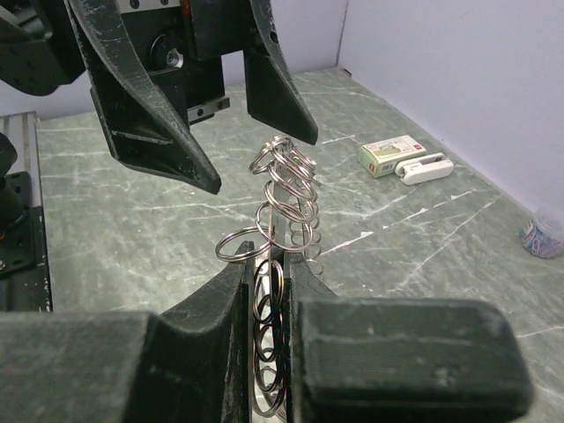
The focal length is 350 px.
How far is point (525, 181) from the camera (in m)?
0.602
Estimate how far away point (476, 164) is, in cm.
66.9
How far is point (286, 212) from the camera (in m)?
0.132
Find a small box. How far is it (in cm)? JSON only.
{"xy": [379, 158], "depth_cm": 59.9}
